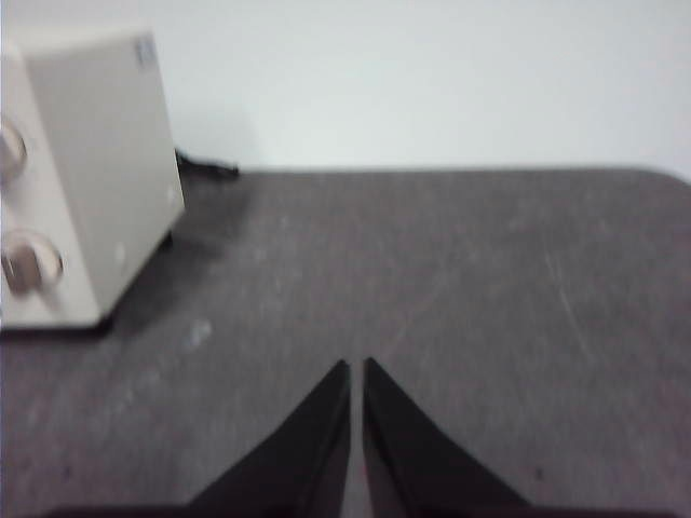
the oven approach depth from the fingertips: 19 centimetres.
sideways move to the oven: Left 17 centimetres.
